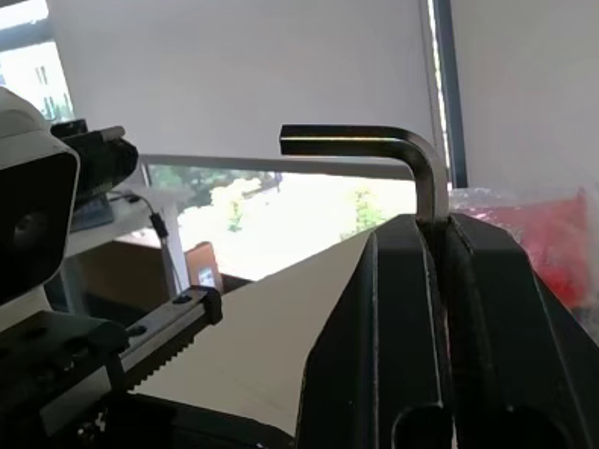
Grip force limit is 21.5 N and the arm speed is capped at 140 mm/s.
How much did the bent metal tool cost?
The photo can't show what it cost, so I can't tell.

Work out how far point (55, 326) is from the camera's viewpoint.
5.6 in

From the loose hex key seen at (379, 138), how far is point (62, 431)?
3.4 in

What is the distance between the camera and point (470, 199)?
25.8 in

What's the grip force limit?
21.5 N

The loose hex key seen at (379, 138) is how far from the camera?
3.7 in

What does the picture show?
A black gripper holds an L-shaped metal hex key upright in a room with bright windows behind it.

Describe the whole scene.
Black gripper jaws in the foreground hold an L-shaped metal tool, with white and black machinery at the left. Behind are a pale surface, a partly lowered blind and bright windows with greenery outside. Something red in clear plastic sits at the right.

